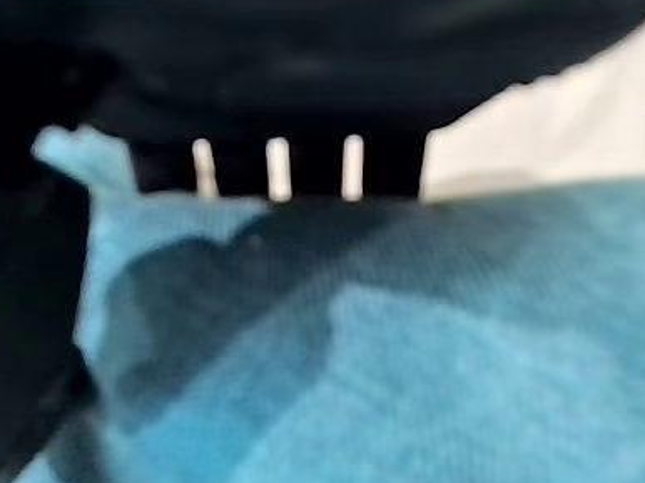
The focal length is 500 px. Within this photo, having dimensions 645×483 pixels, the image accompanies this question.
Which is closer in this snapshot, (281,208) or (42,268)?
(42,268)

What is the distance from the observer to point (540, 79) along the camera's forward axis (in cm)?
6.7

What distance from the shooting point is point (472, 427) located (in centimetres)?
6.5

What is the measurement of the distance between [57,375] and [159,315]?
1.6 cm

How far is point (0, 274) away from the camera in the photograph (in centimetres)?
5.4

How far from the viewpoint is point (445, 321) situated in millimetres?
69

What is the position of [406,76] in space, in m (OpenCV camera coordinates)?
(0.011, -0.021, 0.064)

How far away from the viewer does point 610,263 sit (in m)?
0.070

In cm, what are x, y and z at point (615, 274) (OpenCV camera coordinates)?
(4.0, 0.5, 7.0)

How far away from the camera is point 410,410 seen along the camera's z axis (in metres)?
0.067

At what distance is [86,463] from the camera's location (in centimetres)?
7.4

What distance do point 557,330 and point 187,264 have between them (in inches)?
2.13

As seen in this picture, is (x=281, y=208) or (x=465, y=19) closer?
(x=465, y=19)

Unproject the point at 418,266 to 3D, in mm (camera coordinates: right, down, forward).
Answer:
(14, 4, 74)

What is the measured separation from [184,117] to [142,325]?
32 millimetres

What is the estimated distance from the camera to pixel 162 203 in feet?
0.290

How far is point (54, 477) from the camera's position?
0.075 meters

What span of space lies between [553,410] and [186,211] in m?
0.063

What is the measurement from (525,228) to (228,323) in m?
0.046

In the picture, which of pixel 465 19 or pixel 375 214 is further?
pixel 375 214
